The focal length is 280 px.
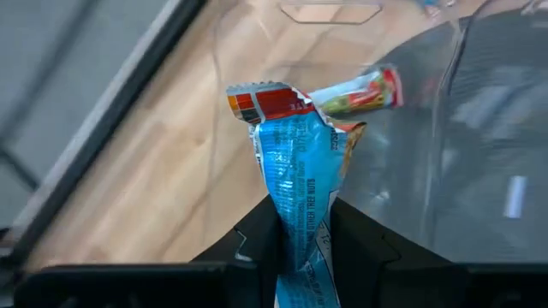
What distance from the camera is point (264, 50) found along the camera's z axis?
306 mm

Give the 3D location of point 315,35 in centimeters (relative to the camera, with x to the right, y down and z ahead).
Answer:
(4.2, -13.0, 29.6)

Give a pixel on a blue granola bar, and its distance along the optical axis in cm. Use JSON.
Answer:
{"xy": [295, 185], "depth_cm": 8.1}

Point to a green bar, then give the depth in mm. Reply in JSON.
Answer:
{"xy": [360, 92], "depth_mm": 257}

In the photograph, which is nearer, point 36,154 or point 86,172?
point 86,172

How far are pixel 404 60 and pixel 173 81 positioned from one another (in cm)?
25.6

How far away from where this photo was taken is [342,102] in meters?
0.260

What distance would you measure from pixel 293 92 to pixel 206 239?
0.279 meters

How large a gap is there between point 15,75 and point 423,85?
1.927 m

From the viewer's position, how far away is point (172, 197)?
1.074 feet

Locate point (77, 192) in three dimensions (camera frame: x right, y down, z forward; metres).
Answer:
(-0.255, 0.047, 0.352)

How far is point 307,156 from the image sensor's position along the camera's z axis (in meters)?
0.079

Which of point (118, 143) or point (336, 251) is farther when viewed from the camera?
point (118, 143)

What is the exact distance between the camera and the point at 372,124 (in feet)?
0.932

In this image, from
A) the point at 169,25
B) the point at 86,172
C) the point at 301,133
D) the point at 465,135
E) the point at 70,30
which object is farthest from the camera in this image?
the point at 70,30

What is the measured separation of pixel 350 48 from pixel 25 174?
1.804 metres

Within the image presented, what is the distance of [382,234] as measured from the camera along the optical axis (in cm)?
7.0

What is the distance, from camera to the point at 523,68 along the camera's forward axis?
0.258m

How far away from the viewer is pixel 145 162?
334 mm
